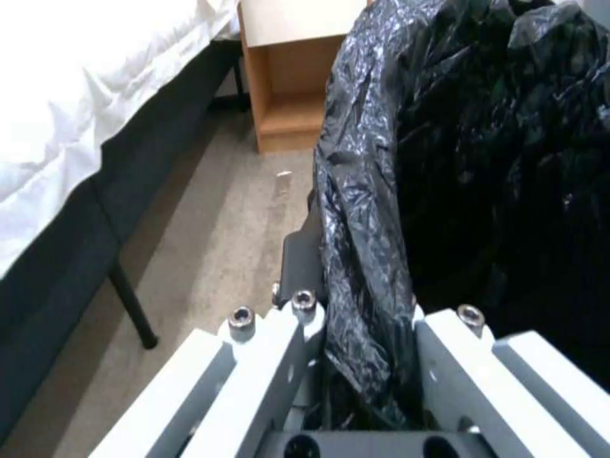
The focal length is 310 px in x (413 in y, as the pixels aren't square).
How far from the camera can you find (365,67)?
0.12m

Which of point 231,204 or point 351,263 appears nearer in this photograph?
point 351,263

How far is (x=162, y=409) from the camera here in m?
0.07

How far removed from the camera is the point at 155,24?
560 millimetres

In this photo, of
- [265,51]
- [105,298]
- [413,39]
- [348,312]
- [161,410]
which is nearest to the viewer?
[161,410]

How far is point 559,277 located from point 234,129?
1254 mm

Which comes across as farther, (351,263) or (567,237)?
(567,237)

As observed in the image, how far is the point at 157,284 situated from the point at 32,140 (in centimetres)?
49.4

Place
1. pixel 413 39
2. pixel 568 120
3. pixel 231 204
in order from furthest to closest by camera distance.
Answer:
pixel 231 204 > pixel 568 120 > pixel 413 39

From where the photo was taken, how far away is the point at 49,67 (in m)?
0.34

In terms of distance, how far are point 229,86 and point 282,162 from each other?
1.823 ft

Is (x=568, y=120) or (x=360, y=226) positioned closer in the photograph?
(x=360, y=226)

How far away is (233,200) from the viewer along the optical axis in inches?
38.69

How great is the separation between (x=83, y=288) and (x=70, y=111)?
0.671 ft

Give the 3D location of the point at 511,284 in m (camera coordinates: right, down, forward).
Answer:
(0.146, 0.030, 0.216)

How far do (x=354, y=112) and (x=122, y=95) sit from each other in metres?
0.48

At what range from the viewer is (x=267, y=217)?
90.7 cm

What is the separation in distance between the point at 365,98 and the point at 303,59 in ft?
4.13

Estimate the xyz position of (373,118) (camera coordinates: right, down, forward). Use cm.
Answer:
(2.4, -2.9, 10.9)

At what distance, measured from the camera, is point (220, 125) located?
1.37 meters

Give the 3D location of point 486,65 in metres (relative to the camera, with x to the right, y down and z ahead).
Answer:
(0.094, -0.062, 0.158)

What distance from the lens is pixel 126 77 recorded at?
47.4 centimetres

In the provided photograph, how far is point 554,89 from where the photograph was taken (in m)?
0.17
